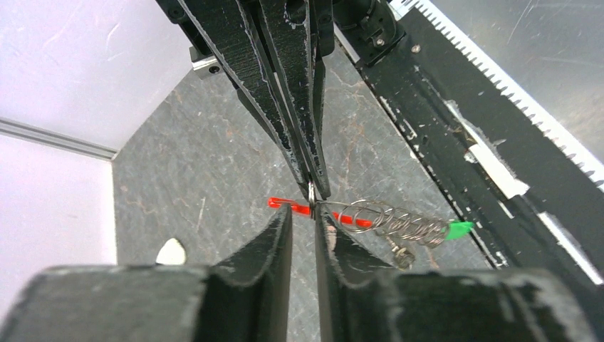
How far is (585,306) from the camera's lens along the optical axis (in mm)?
266

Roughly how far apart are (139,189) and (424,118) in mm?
677

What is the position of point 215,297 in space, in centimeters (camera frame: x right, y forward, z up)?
(-1.1, 3.7, -1.5)

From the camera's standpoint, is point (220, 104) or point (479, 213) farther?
point (220, 104)

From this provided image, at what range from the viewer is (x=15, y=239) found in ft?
2.081

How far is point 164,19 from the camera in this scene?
67.4 cm

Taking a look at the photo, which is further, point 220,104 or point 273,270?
point 220,104

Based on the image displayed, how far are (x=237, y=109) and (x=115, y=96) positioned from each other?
0.399 meters

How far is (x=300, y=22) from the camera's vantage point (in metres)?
0.116

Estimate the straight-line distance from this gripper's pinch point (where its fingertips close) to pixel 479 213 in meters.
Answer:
0.262

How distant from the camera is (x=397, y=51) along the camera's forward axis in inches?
17.08

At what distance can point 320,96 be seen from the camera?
6.60 inches

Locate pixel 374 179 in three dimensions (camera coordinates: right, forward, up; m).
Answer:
(0.089, 0.409, -0.010)

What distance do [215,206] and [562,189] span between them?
50.6 centimetres

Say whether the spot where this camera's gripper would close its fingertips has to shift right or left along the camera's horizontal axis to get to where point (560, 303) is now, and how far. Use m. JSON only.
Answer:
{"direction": "right", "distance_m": 0.028}

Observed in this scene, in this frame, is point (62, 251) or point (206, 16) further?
point (62, 251)

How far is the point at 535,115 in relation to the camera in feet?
1.055

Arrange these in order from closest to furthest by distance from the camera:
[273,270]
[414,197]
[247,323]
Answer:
[247,323] → [273,270] → [414,197]

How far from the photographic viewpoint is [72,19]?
2.014 ft

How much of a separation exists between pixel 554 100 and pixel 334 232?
33.5 centimetres

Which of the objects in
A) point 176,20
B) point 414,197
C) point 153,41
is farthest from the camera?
point 153,41

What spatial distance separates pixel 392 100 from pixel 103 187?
2.682 ft

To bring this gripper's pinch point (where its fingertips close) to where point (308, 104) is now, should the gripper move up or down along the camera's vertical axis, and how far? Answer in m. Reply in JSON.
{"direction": "up", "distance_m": 0.047}

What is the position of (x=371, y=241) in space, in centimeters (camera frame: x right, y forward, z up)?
(8.2, 39.1, -8.9)

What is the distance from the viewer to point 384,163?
40.6 cm

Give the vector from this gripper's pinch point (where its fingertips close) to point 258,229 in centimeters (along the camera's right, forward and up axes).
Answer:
(-7.8, 35.5, -7.5)

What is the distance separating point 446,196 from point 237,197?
0.345m
